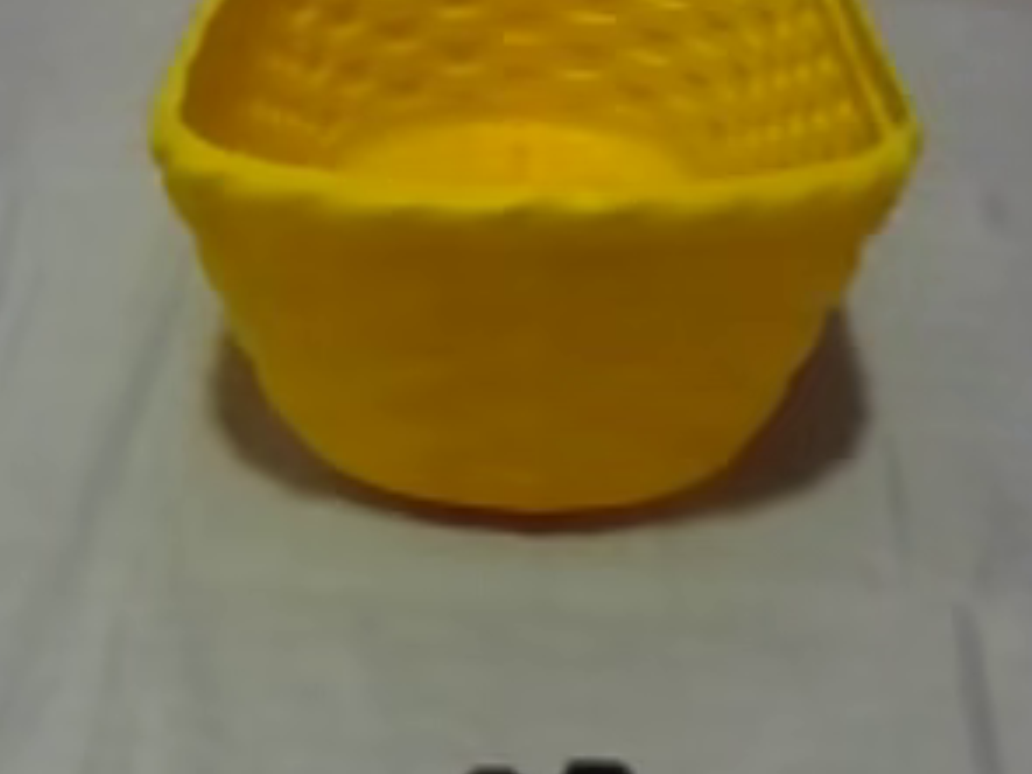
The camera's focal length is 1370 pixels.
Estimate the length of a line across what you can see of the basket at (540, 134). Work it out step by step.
Physical size ≈ 15.2 cm
Opposite edges: (180, 204), (890, 204)
Size in the image = 890 − 180 = 710 px
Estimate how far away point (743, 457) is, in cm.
35.8
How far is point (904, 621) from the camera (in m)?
0.324
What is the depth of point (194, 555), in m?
0.324
